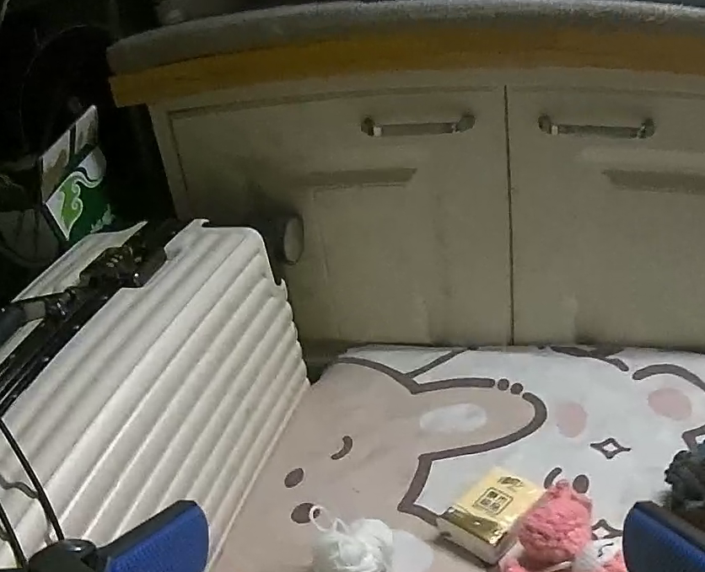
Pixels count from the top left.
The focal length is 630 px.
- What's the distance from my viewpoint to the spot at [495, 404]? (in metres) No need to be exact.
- 0.60 metres.
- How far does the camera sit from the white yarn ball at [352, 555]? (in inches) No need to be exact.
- Estimated at 16 inches.
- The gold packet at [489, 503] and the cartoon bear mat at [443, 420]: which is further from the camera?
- That's the cartoon bear mat.
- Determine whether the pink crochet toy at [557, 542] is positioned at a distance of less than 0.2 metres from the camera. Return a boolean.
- false
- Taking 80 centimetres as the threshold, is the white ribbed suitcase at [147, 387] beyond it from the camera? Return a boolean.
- false
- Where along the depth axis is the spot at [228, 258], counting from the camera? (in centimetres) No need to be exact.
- Maybe 54 centimetres.
